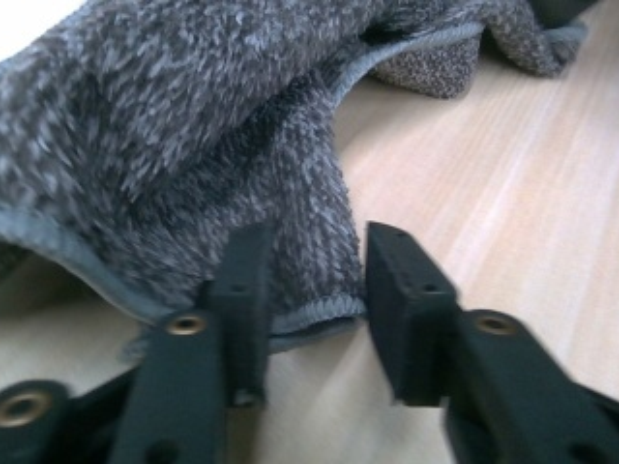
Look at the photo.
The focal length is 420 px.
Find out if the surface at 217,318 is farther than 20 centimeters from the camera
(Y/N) N
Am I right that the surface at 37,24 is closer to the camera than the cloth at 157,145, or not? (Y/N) N
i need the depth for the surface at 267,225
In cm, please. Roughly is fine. 10
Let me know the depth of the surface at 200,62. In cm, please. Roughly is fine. 9
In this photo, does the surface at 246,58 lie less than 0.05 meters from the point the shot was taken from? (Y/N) N
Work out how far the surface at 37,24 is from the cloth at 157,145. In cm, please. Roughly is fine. 11
